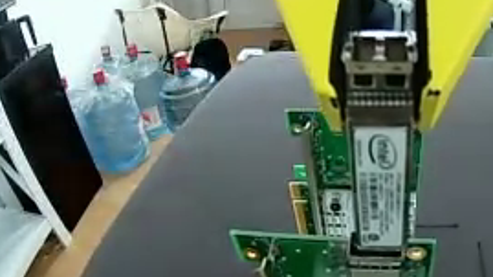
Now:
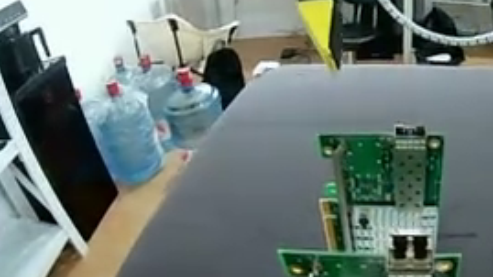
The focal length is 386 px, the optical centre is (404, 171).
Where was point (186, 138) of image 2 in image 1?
[171, 128]
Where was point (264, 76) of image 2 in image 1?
[247, 62]
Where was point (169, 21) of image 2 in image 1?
[157, 9]
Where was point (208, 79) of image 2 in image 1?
[198, 67]
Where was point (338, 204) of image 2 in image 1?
[308, 188]
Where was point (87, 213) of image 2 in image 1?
[71, 203]
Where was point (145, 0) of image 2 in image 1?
out of view
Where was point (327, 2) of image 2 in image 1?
moved
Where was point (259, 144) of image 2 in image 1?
[238, 130]
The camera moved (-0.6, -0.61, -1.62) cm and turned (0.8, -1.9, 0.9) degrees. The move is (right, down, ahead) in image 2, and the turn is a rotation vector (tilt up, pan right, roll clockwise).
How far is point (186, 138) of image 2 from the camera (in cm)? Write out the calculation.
Match in image 1: (171, 128)
Lens distortion: too large to triangulate
Depth by eye ≈ 141.0 cm
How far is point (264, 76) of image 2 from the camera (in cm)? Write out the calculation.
Match in image 1: (247, 62)
Lens distortion: too large to triangulate
Depth by eye ≈ 61.1 cm
